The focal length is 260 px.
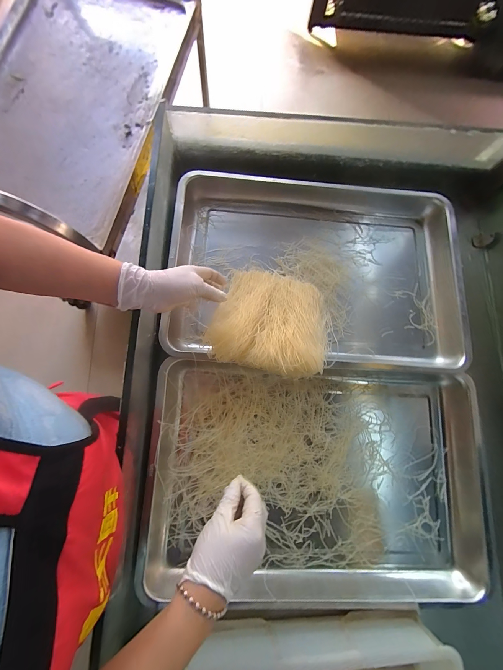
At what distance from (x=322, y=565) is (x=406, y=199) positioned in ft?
2.48

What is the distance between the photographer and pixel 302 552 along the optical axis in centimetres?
46.9

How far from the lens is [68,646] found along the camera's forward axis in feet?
0.61

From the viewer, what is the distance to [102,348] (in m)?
1.29

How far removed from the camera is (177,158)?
53.4cm

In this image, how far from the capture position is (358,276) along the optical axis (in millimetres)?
577

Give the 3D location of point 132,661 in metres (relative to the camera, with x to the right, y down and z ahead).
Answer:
(-0.108, 0.296, 0.236)

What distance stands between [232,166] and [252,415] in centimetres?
52.5

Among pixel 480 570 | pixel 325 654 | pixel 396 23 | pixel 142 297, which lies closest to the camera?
pixel 142 297

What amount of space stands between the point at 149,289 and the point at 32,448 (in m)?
0.21

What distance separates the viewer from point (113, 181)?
0.61 metres

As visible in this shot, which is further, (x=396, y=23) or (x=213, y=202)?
(x=396, y=23)

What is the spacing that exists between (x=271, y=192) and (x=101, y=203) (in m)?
0.39

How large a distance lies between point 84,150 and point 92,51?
29.9 cm

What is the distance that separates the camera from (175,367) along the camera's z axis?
1.602 ft

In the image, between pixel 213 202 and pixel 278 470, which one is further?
pixel 213 202

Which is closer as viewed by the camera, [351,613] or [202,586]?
[202,586]

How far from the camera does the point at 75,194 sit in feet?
2.00

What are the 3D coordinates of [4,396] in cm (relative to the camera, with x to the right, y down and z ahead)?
(-18.1, 4.5, 19.1)

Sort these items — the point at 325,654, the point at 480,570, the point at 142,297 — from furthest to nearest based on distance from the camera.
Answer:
the point at 480,570
the point at 325,654
the point at 142,297

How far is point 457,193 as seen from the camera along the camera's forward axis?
23.28 inches

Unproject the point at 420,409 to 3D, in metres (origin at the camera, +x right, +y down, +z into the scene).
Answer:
(0.341, 0.150, 0.525)

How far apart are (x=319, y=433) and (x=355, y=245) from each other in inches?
16.48
